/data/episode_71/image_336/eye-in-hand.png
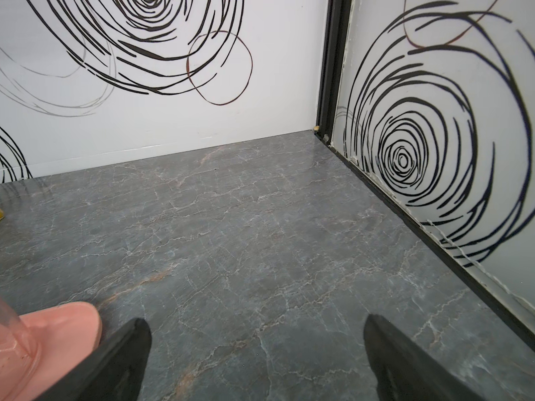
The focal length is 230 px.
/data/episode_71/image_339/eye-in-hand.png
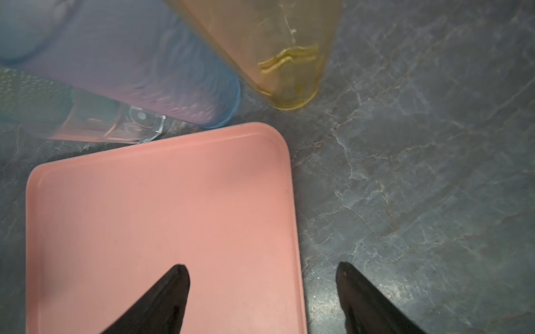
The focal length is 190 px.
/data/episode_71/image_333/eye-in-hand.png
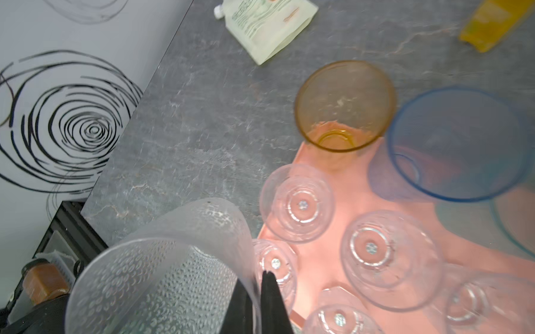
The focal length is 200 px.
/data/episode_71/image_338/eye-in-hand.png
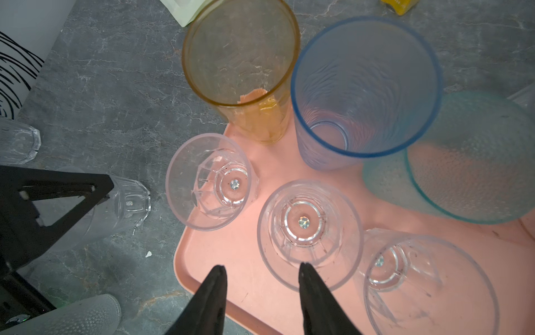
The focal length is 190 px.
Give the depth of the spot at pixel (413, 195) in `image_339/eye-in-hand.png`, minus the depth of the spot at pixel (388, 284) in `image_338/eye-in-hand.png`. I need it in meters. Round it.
-0.06
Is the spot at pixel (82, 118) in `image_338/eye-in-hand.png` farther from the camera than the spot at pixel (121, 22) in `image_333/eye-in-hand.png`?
No
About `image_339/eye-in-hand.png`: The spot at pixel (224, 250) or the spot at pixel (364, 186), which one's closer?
spot at pixel (364, 186)
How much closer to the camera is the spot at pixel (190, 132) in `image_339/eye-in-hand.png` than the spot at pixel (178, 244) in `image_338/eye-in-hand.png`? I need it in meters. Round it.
0.04
